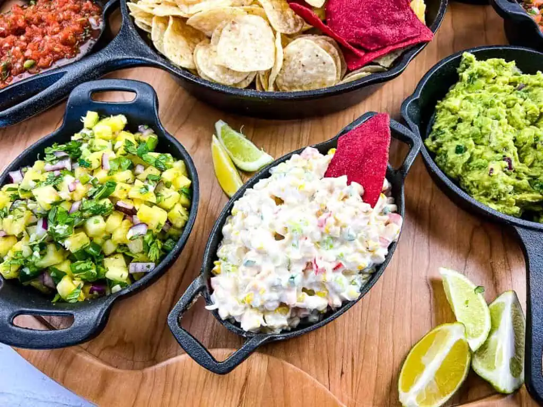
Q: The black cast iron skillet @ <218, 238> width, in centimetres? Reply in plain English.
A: That'd be about 9.3cm.
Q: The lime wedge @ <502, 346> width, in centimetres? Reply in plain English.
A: That'd be about 2.5cm.
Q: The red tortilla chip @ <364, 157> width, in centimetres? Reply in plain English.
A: That'd be about 3.2cm.
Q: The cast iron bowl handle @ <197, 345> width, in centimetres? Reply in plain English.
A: That'd be about 4.8cm.
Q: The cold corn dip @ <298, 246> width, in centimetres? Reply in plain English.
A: That'd be about 8.4cm.
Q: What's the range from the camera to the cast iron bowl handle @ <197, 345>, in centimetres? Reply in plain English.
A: Its depth is about 36.8cm.
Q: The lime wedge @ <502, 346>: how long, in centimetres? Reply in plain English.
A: Maybe 6.2cm.
